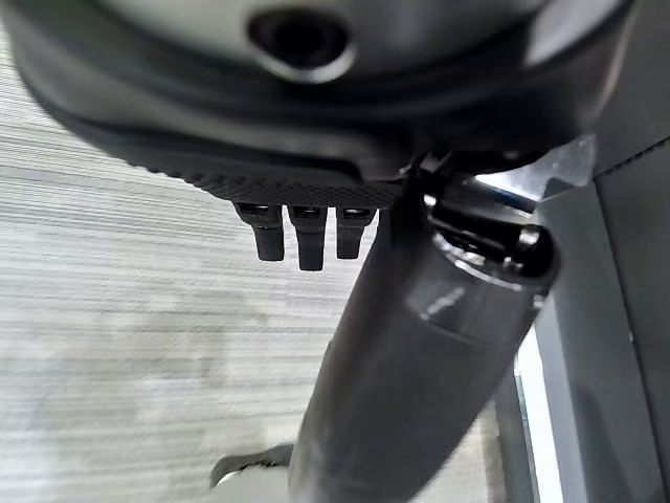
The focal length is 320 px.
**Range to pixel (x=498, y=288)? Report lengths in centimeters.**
around 7 cm

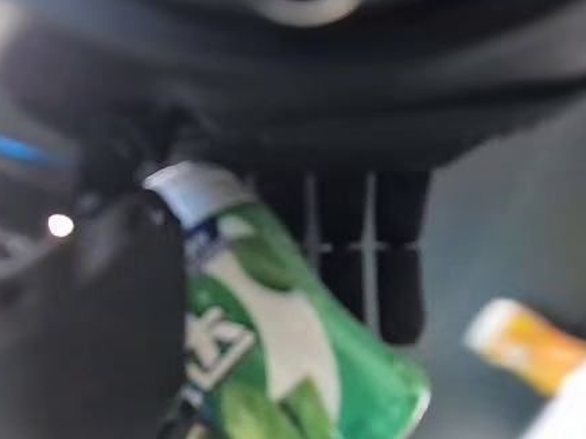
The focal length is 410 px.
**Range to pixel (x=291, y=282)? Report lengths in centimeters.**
around 9 cm

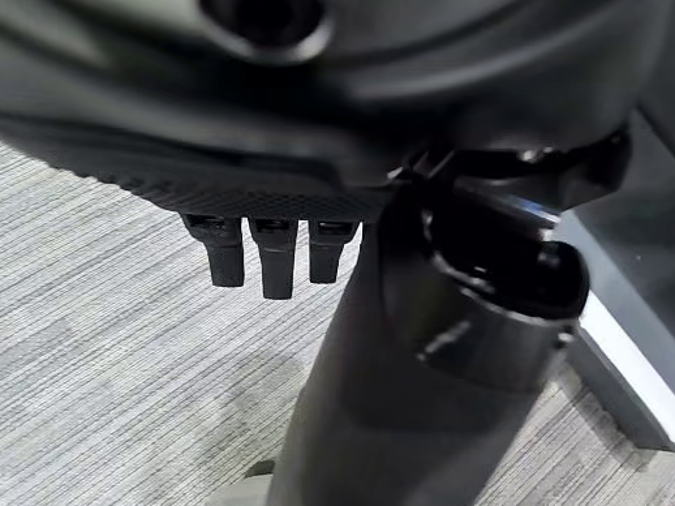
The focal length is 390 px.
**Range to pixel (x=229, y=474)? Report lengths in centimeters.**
around 47 cm

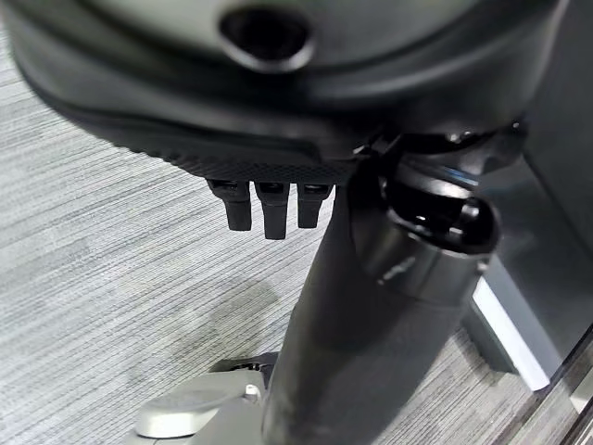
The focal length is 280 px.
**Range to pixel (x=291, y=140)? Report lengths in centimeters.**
around 6 cm

